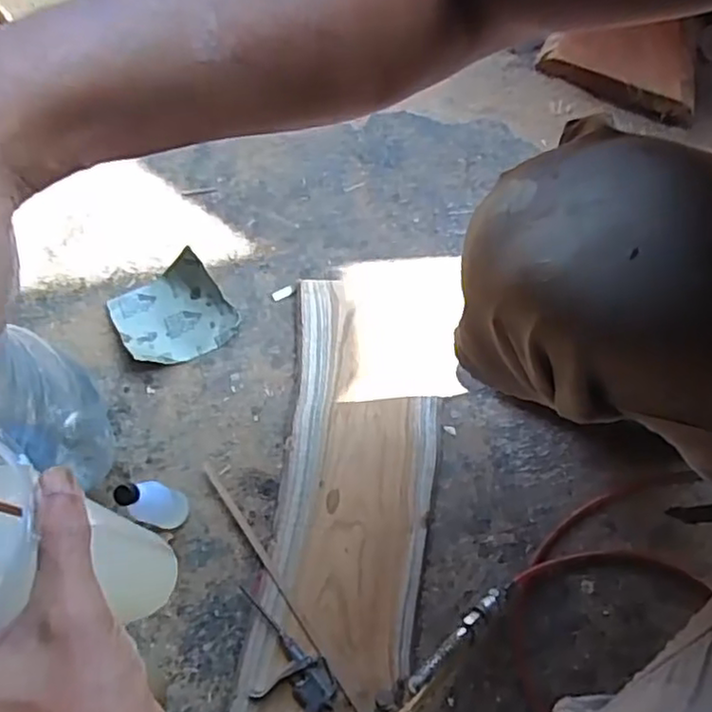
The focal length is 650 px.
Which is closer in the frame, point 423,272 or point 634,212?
point 634,212

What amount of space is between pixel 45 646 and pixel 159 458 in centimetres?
49.1

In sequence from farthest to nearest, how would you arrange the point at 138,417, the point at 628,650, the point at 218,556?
the point at 138,417, the point at 218,556, the point at 628,650

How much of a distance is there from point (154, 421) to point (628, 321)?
612 mm

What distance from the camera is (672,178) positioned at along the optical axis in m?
0.272

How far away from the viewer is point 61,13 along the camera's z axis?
0.234 meters

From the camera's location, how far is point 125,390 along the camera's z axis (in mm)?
782

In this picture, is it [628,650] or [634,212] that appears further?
[628,650]

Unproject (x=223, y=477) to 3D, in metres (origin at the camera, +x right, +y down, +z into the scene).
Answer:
(-0.146, 0.136, 0.727)

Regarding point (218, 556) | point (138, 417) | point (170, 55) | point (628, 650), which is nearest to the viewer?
point (170, 55)

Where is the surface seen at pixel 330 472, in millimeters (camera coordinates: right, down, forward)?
(-27, 128, 706)

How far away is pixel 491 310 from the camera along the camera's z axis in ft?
1.019

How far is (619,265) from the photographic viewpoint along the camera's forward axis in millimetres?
262

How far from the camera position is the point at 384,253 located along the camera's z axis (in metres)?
0.810

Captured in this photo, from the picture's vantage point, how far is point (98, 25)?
23.8 cm

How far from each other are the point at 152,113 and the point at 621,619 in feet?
1.991

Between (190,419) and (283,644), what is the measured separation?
272mm

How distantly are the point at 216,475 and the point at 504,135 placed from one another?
0.573m

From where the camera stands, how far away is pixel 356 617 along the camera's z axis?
0.644m

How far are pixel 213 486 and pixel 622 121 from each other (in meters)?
0.764

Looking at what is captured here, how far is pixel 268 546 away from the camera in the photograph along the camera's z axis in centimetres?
68.8

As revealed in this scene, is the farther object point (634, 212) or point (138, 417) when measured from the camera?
point (138, 417)

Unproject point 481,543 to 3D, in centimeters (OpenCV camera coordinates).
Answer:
(13.2, 19.7, 66.1)
